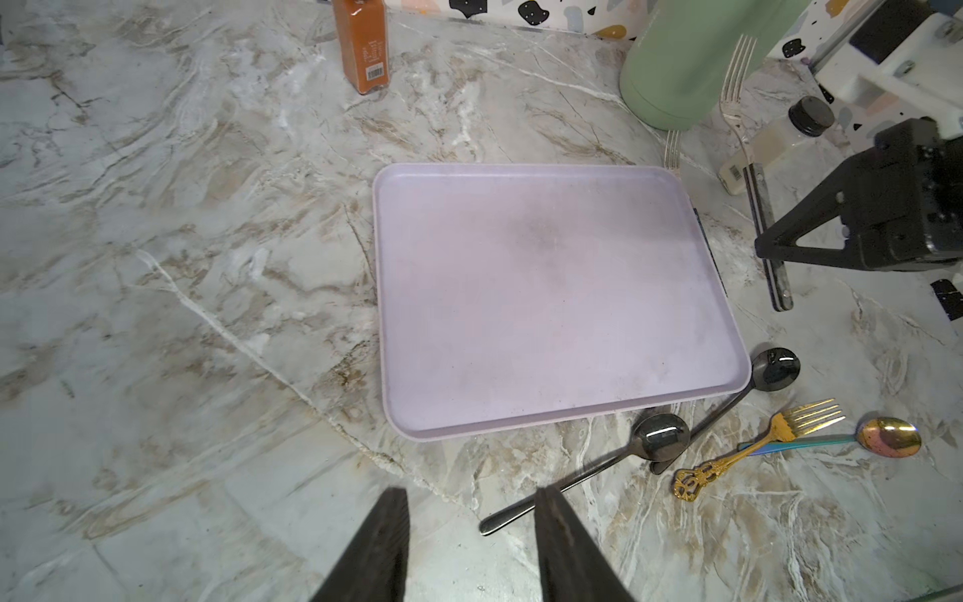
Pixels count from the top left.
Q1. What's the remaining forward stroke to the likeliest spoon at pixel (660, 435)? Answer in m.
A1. About 0.159 m

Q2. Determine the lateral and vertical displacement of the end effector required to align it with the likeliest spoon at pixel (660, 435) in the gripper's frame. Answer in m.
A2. 0.164 m to the right and 0.144 m down

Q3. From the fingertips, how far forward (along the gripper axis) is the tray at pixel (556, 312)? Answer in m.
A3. About 0.239 m

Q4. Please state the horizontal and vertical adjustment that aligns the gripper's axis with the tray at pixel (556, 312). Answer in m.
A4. 0.080 m to the right and 0.069 m down

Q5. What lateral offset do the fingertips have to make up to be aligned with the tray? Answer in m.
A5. 0.080 m to the right

